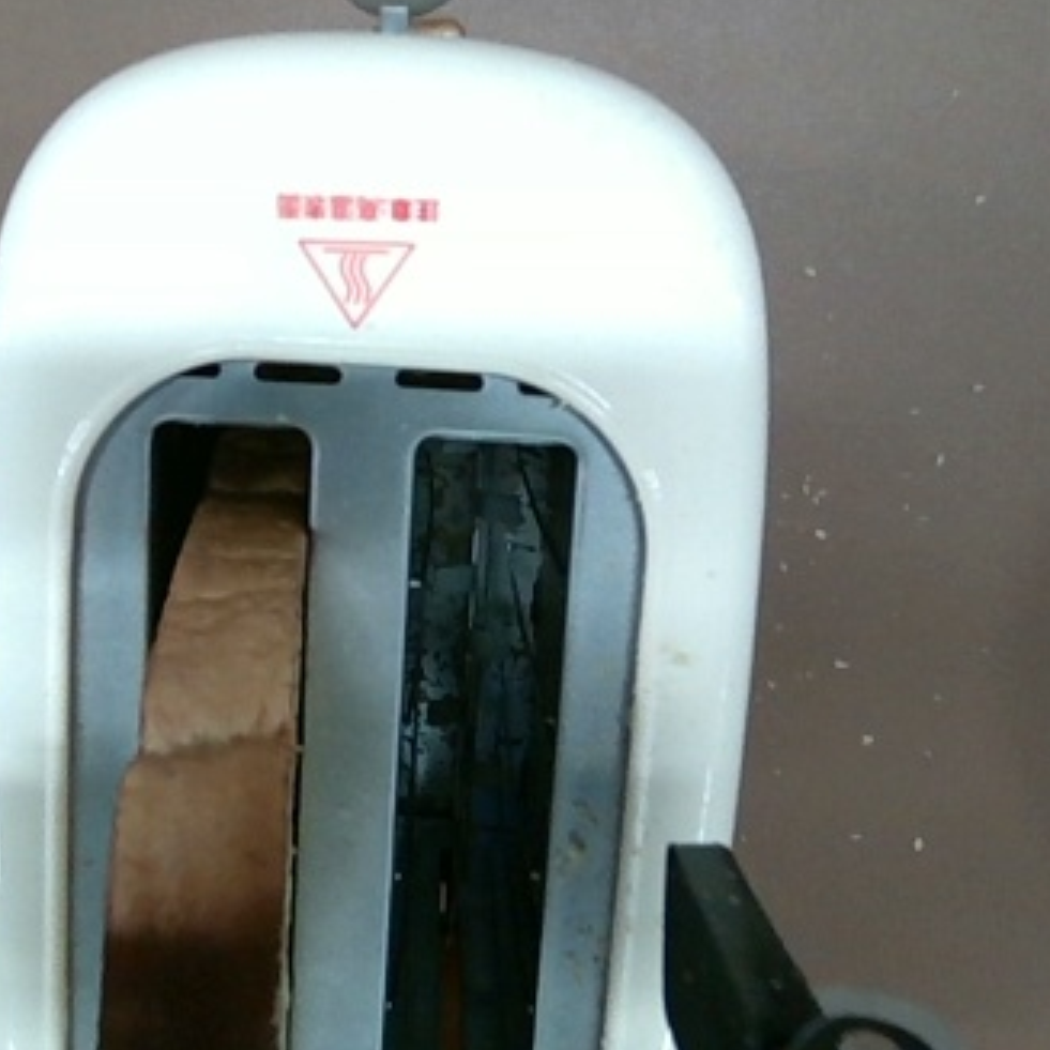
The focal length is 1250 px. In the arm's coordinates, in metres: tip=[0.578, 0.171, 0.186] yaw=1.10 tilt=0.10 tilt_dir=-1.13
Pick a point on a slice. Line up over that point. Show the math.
Slice: pixel (213, 807)
Spot straight below the gripper: (302, 869)
Gap right in the picture ≈ -0.006 m
Gap up in the picture ≈ 0.021 m
Picture right, in the arm's axes = (cos(yaw), sin(yaw)) = (cos(1.10), sin(1.10)) = (0.454, 0.891)
Picture up, in the arm's axes = (-sin(yaw), cos(yaw)) = (-0.891, 0.454)
Move = gap right * picture right + gap up * picture up = -0.006 * (0.454, 0.891) + 0.021 * (-0.891, 0.454) = (-0.021, 0.004) m
New position = tip + move = (0.578, 0.171) + (-0.021, 0.004) = (0.557, 0.175) m
Distance to move = sqrt((-0.021)^2 + 0.004^2) = 0.021 m
Lined up before moving (within 0.02 m)? 0.021 >= 0.02, so no
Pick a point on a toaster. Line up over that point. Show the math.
Toaster: pixel (370, 354)
Spot straight below the gripper: (302, 869)
Gap right in the picture ≈ 0.008 m
Gap up in the picture ≈ 0.064 m
Picture right, in the arm's axes = (cos(yaw), sin(yaw)) = (cos(1.10), sin(1.10)) = (0.454, 0.891)
Picture up, in the arm's axes = (-sin(yaw), cos(yaw)) = (-0.891, 0.454)
Move = gap right * picture right + gap up * picture up = 0.008 * (0.454, 0.891) + 0.064 * (-0.891, 0.454) = (-0.053, 0.036) m
New position = tip + move = (0.578, 0.171) + (-0.053, 0.036) = (0.525, 0.207) m
Distance to move = sqrt((-0.053)^2 + 0.036^2) = 0.064 m
Lined up before moving (within 0.02 m)? 0.064 >= 0.02, so no
